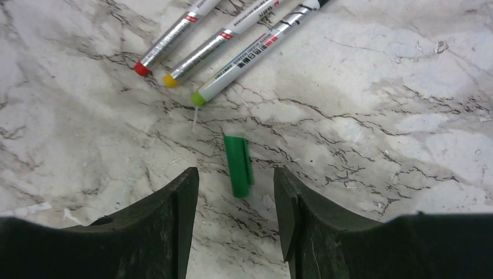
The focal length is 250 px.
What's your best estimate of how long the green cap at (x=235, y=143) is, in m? 0.041
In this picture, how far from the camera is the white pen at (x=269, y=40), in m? 0.156
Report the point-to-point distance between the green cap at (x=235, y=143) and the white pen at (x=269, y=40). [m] 0.069
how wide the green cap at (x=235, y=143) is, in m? 0.015
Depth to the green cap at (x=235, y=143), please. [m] 0.167
